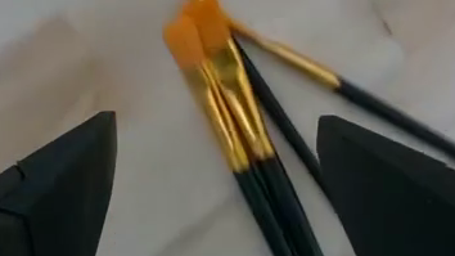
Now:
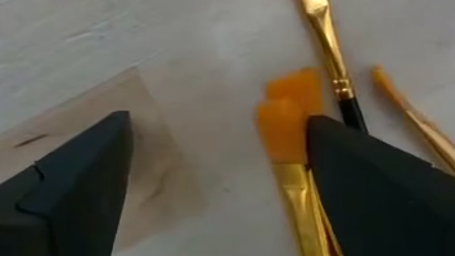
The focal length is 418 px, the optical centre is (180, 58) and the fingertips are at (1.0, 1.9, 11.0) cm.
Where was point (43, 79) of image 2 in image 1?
out of view
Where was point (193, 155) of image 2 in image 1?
[118, 73]
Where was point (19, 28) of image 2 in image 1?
out of view
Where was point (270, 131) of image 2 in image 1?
[176, 45]
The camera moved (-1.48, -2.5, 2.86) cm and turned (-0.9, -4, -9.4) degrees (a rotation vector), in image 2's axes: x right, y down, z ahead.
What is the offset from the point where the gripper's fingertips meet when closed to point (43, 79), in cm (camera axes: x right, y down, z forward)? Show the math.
Same point in image 1: out of view, so can't triangulate
Depth ≈ 10.6 cm
Right of the camera = (x - centre x) * depth / focal length = (43 - 180) * 10.6 / 418 = -3.5 cm
Down from the camera = (y - centre y) * depth / focal length = (79 - 58) * 10.6 / 418 = 0.5 cm
From the fingertips = (right, down, depth) - fingertips = (-3.5, 0.5, 10.6) - (1.0, 1.9, 11.0) = (-4.5, -1.4, -0.4) cm
Between the fingers? maybe
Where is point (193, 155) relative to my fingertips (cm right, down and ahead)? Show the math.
Same point in image 1: (118, 73)
Lens distortion: small
Without the rotation = (118, 73) rotated by (0.9, 4, 9.4) degrees = (146, 58)
Parallax in y = 58 - 155 = -97 px
Pixels from centre = 58 - 58 = 0 px
Depth = (focal length * move down - pixels from centre * move ahead) / parallax = (418 * (-2.5) - 0 * 2.86) / (-97) = (-1045 - 0) / (-97) = -1045 / (-97) = 10.8 cm
Right of the camera = (x - centre x) * depth / focal length = (193 - 180) * 10.8 / 418 = 0.3 cm
Down from the camera = (y - centre y) * depth / focal length = (155 - 58) * 10.8 / 418 = 2.5 cm
From the fingertips = (right, down, depth) - fingertips = (0.3, 2.5, 10.8) - (1.0, 1.9, 11.0) = (-0.7, 0.6, -0.2) cm
Between the fingers? yes
